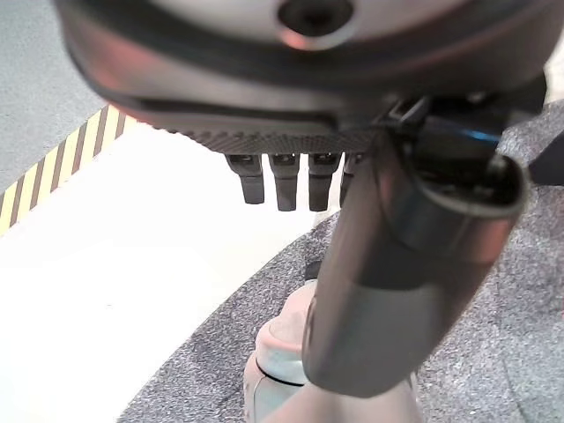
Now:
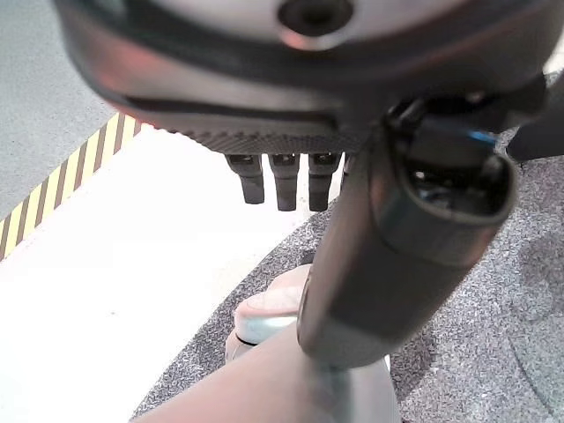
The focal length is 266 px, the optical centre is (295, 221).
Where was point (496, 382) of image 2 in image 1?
[485, 401]
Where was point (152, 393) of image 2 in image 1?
[147, 387]
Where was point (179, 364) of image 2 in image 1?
[176, 361]
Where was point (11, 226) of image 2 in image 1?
[4, 207]
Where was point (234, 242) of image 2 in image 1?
[238, 244]
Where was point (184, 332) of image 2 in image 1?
[183, 330]
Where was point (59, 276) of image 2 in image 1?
[55, 263]
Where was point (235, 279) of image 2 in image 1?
[237, 281]
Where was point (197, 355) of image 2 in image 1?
[195, 354]
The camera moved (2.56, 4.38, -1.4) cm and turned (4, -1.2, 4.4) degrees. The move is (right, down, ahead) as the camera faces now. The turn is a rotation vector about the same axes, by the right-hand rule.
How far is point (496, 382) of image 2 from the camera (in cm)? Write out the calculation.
Same point in image 1: (485, 401)
Lens distortion: small
Without the rotation = (485, 401) rotated by (-4, 1.2, -4.4) degrees = (519, 416)
Parallax in y = 416 - 382 = 34 px
Pixels from centre = 416 - 221 = 195 px
Depth = (focal length * move down - pixels from centre * move ahead) / parallax = (266 * 4.38 - 195 * (-1.4)) / 34 = (1165.08 - (-273)) / 34 = 1438.08 / 34 = 42.3 cm
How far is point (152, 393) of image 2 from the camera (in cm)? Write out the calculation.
Same point in image 1: (147, 387)
Lens distortion: small
Without the rotation = (147, 387) rotated by (-4, 1.2, -4.4) degrees = (161, 423)
Parallax in y = 423 - 393 = 30 px
Pixels from centre = 423 - 221 = 202 px
Depth = (focal length * move down - pixels from centre * move ahead) / parallax = (266 * 4.38 - 202 * (-1.4)) / 30 = (1165.08 - (-282.8)) / 30 = 1447.88 / 30 = 48.3 cm
